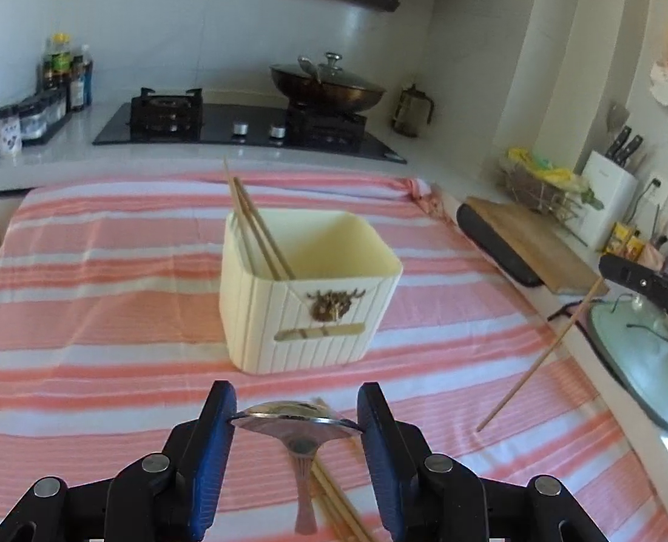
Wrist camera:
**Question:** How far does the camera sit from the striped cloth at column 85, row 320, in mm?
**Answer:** It's roughly 356 mm from the lens.

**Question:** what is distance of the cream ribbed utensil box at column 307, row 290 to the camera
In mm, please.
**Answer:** It's 323 mm away.

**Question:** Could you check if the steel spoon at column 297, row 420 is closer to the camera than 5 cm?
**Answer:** no

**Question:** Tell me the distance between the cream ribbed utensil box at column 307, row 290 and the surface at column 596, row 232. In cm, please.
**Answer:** Close to 93.8 cm.

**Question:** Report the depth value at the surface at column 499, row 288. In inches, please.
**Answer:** Roughly 25.0 in.

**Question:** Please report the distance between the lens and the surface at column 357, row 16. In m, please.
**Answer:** Roughly 1.088 m from the viewpoint.

